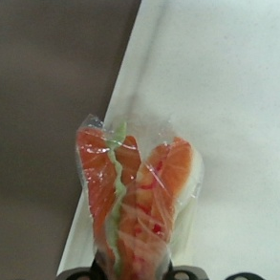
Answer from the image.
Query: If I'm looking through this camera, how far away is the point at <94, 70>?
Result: I'd say 219 mm.
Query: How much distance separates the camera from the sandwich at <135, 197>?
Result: 149 mm or so.
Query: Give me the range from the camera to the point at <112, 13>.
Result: 205 mm, roughly.
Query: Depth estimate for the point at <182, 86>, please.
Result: Its depth is about 209 mm.
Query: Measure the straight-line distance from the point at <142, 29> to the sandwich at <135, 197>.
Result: Straight line: 98 mm.
